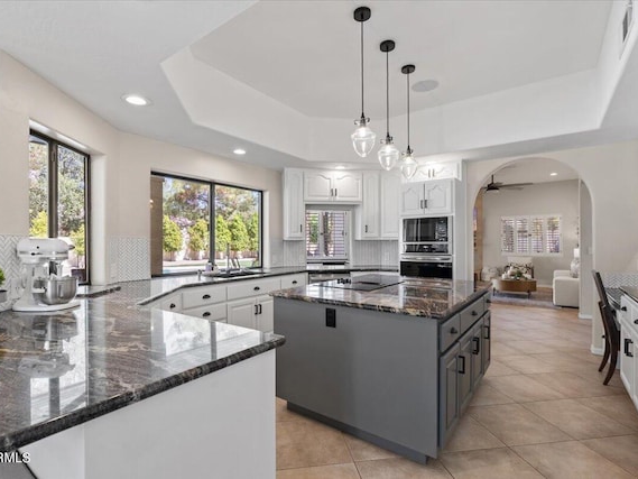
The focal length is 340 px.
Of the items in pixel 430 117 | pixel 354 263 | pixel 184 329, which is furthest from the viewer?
pixel 354 263

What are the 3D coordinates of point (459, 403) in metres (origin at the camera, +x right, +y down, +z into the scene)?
(0.87, 1.02, 2.16)

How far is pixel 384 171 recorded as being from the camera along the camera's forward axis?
5128mm

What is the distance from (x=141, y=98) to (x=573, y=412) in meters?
4.01

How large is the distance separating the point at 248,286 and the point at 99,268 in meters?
1.47

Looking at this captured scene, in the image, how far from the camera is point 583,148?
3995 mm

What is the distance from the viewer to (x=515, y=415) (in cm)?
253

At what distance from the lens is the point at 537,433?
2.31m

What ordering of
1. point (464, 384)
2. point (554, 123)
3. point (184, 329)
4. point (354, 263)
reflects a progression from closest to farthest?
1. point (184, 329)
2. point (464, 384)
3. point (554, 123)
4. point (354, 263)

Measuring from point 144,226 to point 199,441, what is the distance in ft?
9.77

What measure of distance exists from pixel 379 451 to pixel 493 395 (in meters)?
1.31

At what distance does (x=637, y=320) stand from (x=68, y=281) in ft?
11.6

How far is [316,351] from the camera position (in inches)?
92.1

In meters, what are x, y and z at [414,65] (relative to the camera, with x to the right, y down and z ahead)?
(0.86, -1.57, 3.11)

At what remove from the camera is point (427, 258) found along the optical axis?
4498mm

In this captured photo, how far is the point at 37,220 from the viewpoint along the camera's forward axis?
2379 millimetres

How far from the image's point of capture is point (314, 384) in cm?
235

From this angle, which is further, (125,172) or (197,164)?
(197,164)

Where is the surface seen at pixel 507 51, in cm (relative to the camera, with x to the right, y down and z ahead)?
(157, -158, 291)

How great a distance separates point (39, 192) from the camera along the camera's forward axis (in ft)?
7.91

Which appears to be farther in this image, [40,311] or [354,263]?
[354,263]

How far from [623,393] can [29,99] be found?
16.2 ft

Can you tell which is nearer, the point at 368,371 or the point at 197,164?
the point at 368,371
